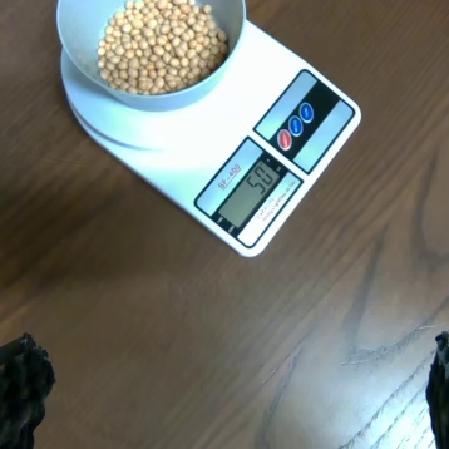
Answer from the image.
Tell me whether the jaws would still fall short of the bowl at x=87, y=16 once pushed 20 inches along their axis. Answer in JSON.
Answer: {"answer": false}
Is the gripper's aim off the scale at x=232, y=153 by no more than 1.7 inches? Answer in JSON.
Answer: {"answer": true}
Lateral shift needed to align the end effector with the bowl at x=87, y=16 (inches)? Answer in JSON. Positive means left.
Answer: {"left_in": 4}
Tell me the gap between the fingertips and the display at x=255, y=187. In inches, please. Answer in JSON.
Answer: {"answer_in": 9}
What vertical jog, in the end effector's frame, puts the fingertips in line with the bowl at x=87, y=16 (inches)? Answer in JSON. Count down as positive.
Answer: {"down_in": -3}
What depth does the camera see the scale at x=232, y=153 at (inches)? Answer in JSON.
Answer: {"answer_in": 12}
